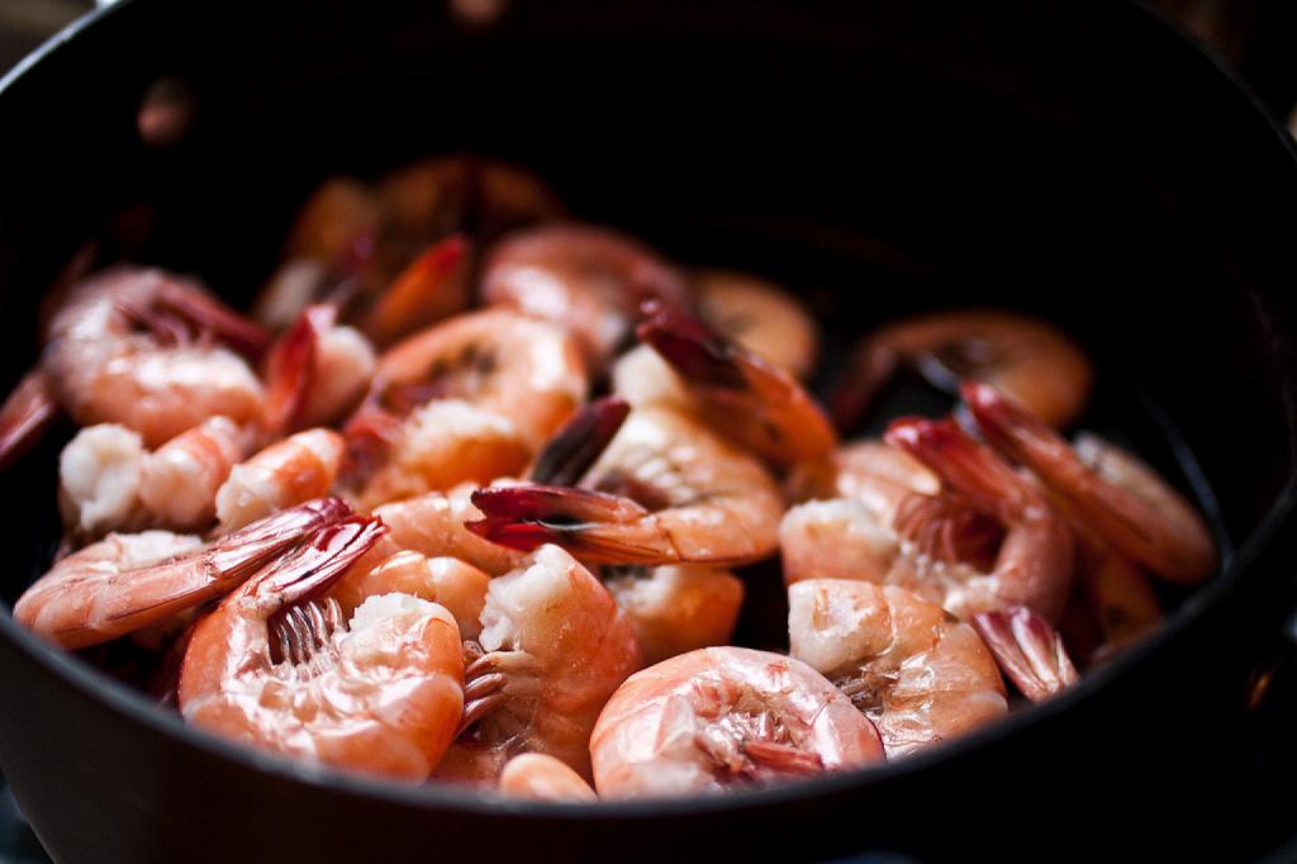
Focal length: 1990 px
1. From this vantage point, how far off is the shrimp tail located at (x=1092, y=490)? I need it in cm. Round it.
41
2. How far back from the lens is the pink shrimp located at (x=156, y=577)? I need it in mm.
354
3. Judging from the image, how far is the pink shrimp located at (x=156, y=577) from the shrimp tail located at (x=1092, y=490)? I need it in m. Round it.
0.19
